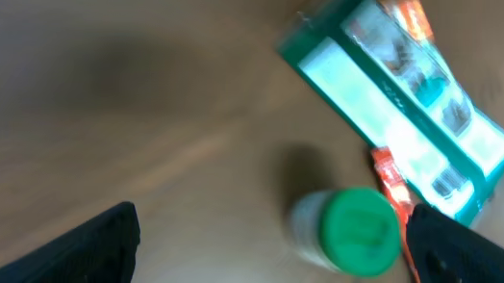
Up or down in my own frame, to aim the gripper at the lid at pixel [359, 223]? down
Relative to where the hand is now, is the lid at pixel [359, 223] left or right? right
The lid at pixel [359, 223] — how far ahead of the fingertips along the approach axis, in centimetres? 10.5
